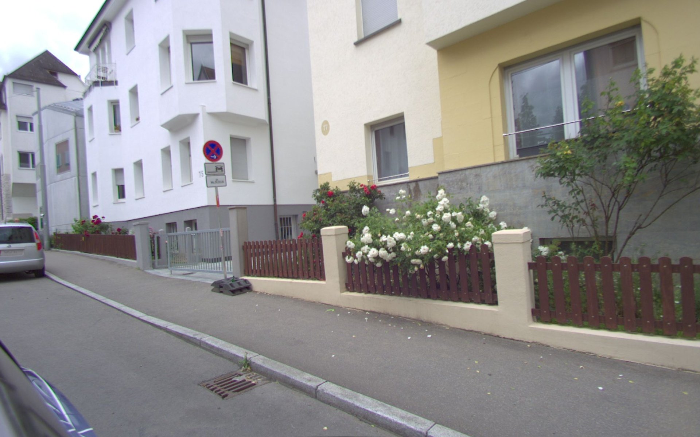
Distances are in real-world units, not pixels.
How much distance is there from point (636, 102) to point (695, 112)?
0.82m

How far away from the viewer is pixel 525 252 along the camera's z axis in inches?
146

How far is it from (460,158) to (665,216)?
2.82 meters

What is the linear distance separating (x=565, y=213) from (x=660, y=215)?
1.01 m

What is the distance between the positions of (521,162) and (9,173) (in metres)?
42.5

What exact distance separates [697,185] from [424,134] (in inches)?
163

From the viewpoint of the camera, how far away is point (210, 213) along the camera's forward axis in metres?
12.0

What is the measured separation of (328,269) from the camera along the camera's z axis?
26.3 ft

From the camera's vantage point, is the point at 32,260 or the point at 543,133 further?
the point at 32,260

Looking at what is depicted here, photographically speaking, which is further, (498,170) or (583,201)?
(498,170)

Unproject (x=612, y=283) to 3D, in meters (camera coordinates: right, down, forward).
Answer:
(2.91, 0.70, 3.94)

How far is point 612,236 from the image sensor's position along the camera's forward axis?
5.08 metres

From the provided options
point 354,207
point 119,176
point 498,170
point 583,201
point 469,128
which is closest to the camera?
point 583,201

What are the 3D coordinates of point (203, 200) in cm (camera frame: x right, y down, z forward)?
(-463, -55, 1197)

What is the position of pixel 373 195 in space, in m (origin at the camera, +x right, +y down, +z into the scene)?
(0.61, -0.45, 7.79)

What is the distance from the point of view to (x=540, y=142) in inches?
216

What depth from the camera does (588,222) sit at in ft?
15.5

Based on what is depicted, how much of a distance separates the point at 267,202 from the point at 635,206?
11.2 meters

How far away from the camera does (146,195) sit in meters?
15.2

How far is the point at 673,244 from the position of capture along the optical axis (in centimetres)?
439

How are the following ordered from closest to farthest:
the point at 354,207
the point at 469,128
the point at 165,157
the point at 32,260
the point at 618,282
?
1. the point at 618,282
2. the point at 469,128
3. the point at 354,207
4. the point at 32,260
5. the point at 165,157

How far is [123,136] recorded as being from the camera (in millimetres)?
16881

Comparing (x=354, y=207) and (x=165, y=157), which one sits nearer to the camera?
(x=354, y=207)
